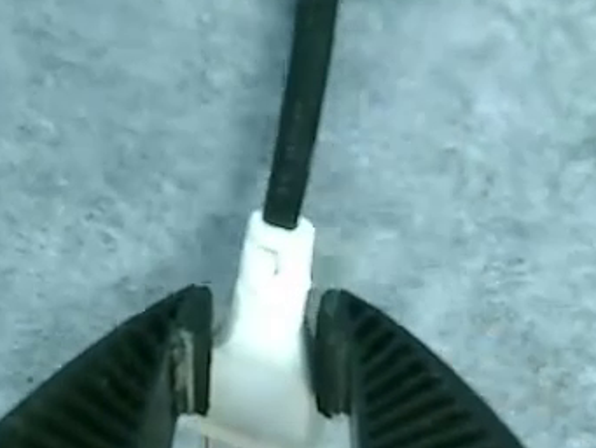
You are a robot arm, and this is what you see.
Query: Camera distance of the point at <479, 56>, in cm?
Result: Its depth is about 11.3cm.
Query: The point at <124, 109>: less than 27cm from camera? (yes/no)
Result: yes
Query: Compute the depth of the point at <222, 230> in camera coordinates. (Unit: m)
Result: About 0.137m from the camera.
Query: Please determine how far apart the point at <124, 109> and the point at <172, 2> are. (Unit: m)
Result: 0.020m
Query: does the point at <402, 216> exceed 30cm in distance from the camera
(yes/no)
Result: no
